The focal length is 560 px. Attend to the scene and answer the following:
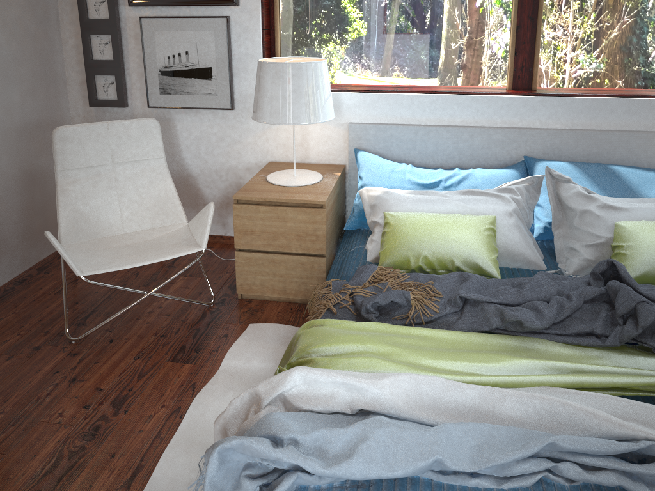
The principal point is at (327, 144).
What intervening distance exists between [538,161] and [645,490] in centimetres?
171

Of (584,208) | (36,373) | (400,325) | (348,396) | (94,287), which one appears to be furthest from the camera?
(94,287)

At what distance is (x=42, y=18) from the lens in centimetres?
301

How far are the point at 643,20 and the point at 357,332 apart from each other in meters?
2.17

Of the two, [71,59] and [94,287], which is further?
[71,59]

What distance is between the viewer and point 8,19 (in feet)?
9.07

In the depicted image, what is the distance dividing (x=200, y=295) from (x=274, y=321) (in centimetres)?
44

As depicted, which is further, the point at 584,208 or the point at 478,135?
the point at 478,135

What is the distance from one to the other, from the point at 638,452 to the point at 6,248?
9.15 feet

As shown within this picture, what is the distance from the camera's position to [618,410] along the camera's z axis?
1.39 m

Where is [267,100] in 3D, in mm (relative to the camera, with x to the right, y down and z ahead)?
(-275, -201, 2539)

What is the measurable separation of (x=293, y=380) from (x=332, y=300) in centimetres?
55

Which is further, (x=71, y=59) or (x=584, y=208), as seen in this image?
(x=71, y=59)

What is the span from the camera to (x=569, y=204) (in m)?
2.35

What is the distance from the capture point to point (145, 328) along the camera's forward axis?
2393 millimetres

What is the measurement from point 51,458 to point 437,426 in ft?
3.96

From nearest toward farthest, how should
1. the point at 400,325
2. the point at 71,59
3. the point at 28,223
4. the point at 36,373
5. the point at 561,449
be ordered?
the point at 561,449 → the point at 400,325 → the point at 36,373 → the point at 28,223 → the point at 71,59

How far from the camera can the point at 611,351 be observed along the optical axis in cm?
158

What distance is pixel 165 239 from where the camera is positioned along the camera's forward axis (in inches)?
103

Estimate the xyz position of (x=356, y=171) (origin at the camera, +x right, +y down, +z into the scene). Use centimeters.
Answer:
(16, 15, 301)

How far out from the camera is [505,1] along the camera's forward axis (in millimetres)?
2847

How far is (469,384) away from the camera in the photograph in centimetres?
144

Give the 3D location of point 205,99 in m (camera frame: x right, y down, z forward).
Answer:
(-0.67, -0.25, 3.07)
